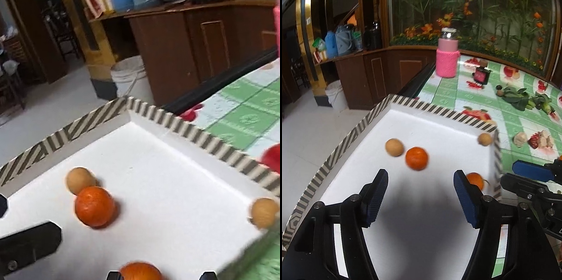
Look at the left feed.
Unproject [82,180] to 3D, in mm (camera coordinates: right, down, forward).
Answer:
(-52, 35, 249)

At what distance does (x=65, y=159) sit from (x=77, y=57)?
421.1 cm

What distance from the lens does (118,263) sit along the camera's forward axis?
0.192 meters

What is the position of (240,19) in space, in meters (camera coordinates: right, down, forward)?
(0.476, -0.624, 1.274)

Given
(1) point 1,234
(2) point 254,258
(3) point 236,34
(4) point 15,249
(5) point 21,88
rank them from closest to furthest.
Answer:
(4) point 15,249 → (2) point 254,258 → (1) point 1,234 → (3) point 236,34 → (5) point 21,88

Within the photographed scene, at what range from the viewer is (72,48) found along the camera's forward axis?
4.290m

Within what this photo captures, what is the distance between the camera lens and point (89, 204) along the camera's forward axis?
0.704 feet

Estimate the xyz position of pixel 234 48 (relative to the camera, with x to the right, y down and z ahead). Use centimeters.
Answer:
(47.9, -50.0, 139.5)

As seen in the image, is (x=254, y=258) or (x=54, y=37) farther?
(x=54, y=37)

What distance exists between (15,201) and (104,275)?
14.5cm

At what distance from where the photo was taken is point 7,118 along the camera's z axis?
3076mm

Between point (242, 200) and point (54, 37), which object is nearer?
point (242, 200)

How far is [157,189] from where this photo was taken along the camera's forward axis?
0.243 m

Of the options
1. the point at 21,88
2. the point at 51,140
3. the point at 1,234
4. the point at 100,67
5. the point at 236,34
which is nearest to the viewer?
the point at 1,234

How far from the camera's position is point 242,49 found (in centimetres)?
136.9

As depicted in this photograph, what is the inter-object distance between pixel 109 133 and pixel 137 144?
0.046 m

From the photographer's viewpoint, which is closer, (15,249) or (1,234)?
(15,249)

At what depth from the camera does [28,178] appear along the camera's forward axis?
0.959 ft

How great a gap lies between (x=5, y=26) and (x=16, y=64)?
1.658 m

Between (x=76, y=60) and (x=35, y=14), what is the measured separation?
39.03 inches

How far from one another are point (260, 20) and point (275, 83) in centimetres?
102.7

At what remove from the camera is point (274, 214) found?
0.172 meters

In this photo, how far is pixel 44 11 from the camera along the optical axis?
4.005 metres
